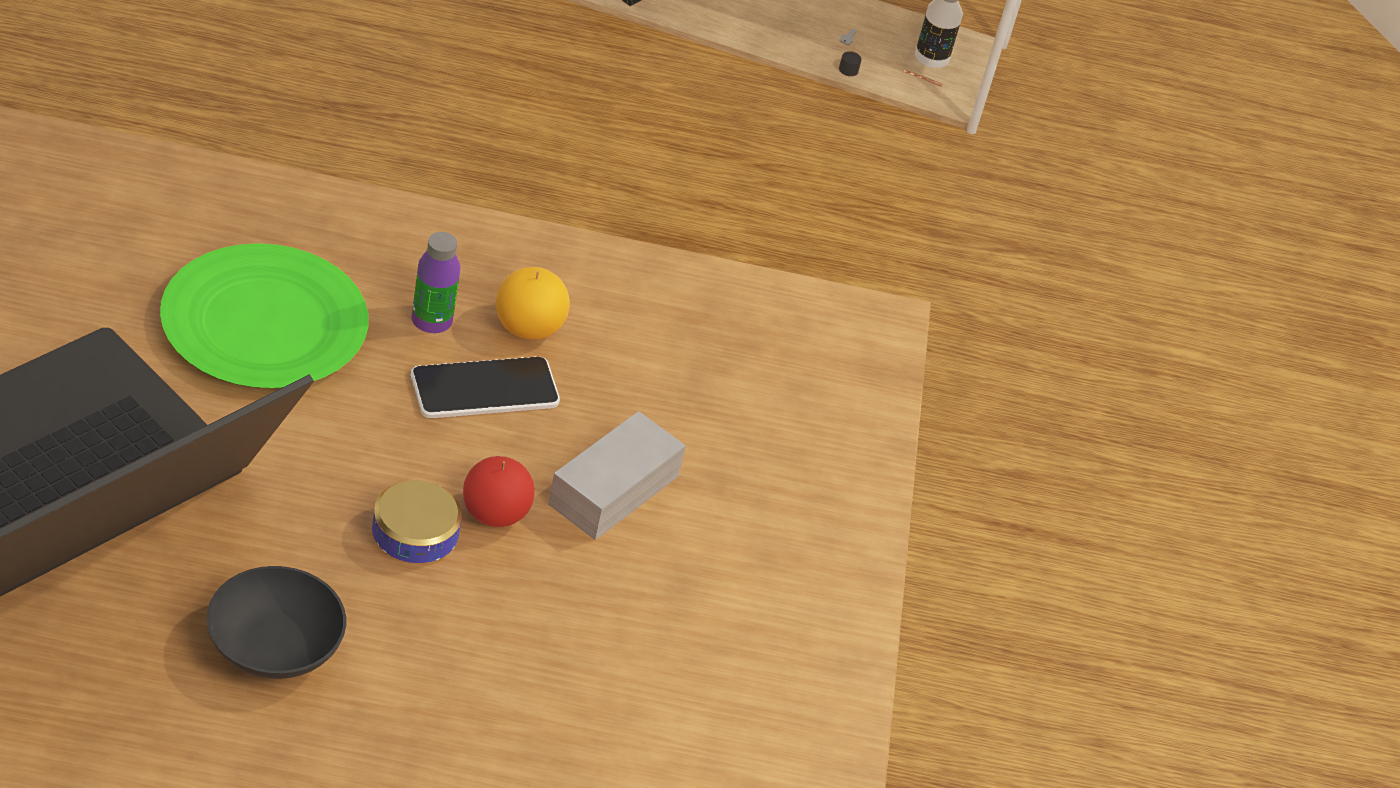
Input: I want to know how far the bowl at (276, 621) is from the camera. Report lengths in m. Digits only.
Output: 2.58
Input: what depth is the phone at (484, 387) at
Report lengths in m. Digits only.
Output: 2.83
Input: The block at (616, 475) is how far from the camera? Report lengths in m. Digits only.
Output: 2.72
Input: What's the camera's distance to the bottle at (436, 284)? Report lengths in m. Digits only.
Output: 2.84
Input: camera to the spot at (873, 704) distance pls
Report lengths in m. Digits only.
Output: 2.63
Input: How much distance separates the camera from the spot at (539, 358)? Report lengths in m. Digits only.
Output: 2.87
